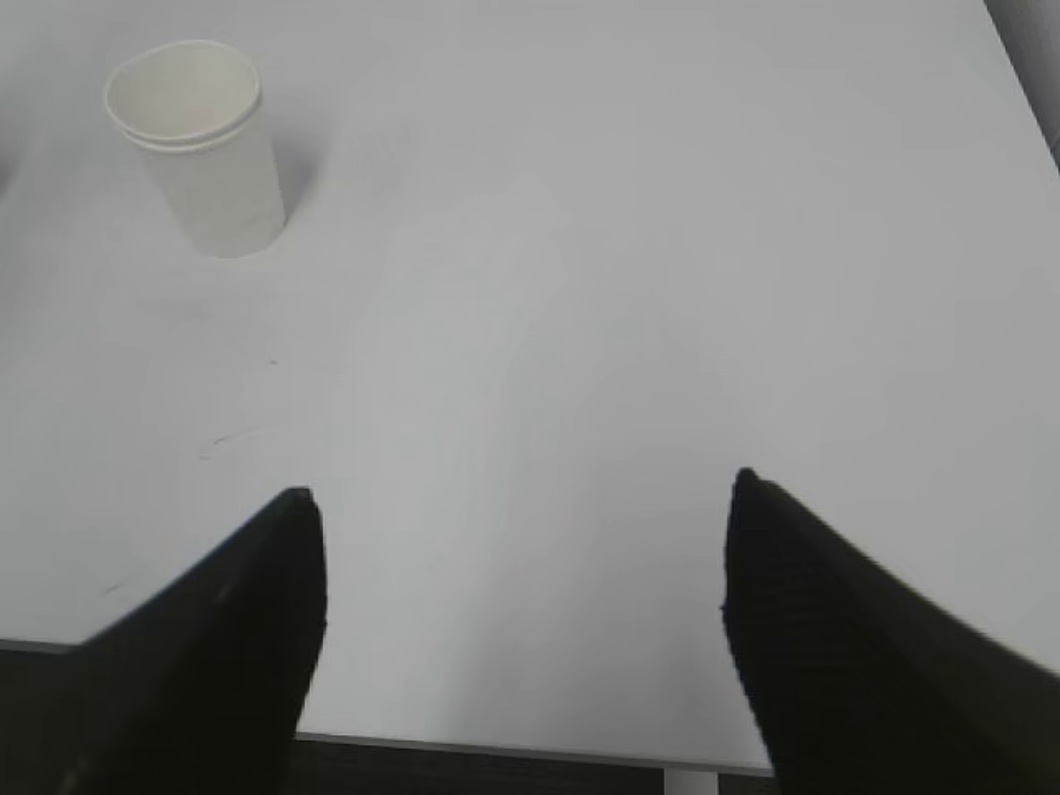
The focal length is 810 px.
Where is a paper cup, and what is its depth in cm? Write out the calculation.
Position in the image: (186, 98)
Endpoints: (157, 179), (261, 112)
Span in pixels = sqrt((261 - 157)^2 + (179 - 112)^2) = 124 px
True span: about 5.9 cm
Distance from the camera = focal length * true span / span in pixels = 810 * 5.9 / 124 = 38.5 cm
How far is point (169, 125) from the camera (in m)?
0.413
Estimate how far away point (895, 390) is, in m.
0.397
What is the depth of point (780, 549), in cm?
9.8
